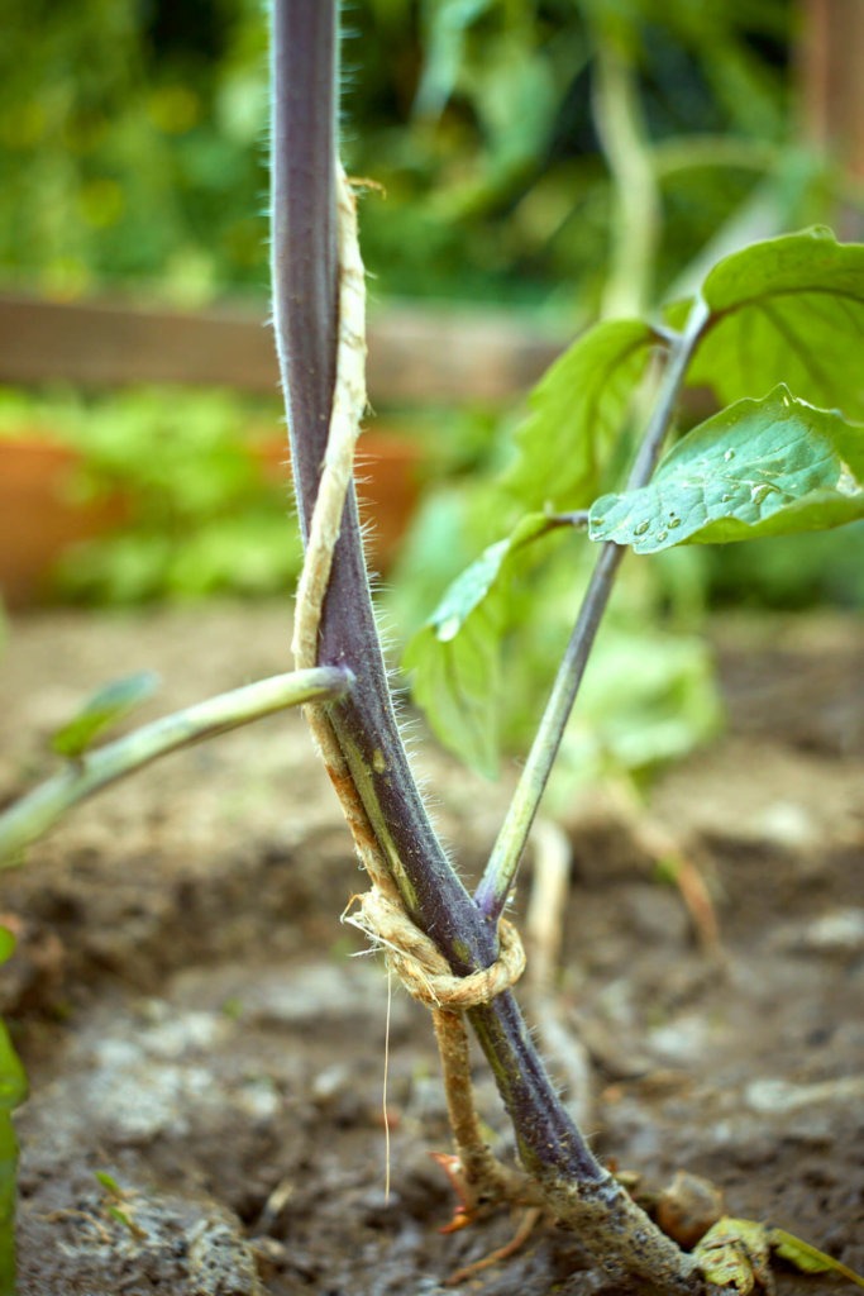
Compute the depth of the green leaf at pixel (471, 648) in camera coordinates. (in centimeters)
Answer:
31.7
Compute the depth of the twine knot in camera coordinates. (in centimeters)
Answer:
26.8
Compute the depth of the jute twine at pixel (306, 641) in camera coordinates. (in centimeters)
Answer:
26.5
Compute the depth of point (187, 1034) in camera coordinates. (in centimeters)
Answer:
40.4
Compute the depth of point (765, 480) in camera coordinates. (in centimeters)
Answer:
25.3
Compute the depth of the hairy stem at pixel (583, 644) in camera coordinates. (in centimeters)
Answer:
28.6
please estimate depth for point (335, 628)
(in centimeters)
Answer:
26.6
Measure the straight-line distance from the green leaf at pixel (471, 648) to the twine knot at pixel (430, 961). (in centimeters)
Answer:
7.3
